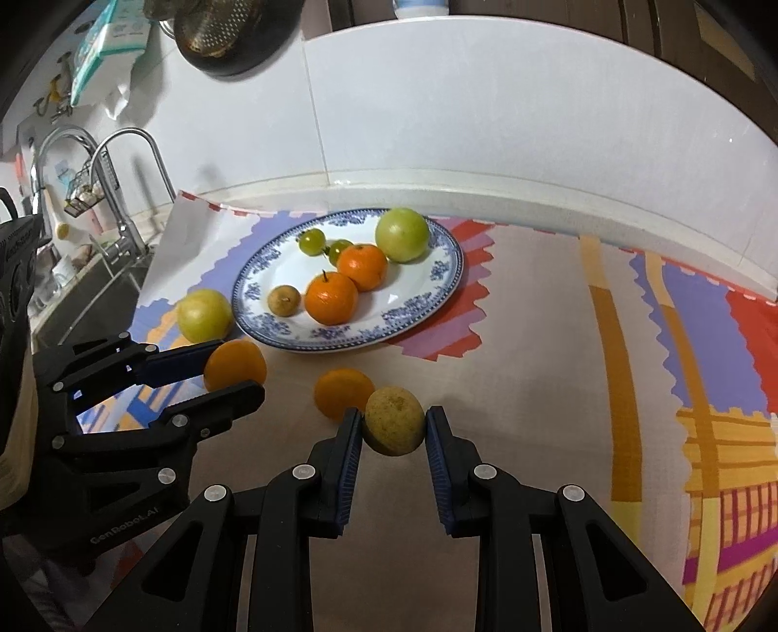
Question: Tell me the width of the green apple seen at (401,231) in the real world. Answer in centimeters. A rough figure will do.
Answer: about 5 centimeters

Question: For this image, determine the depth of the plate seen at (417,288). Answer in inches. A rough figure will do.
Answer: about 9 inches

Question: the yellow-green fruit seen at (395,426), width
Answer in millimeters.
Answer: about 22 millimeters

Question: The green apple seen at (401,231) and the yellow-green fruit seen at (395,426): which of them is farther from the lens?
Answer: the green apple

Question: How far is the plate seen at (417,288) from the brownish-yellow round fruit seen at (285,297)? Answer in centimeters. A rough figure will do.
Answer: about 11 centimeters

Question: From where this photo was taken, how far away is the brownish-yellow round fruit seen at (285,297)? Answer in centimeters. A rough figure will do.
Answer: about 22 centimeters

